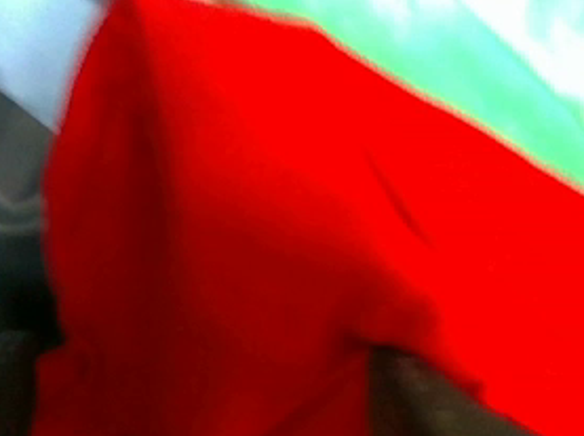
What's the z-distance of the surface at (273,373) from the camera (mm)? 141
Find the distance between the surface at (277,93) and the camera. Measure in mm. 138
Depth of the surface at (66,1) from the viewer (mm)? 167
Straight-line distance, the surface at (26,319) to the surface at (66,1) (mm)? 97
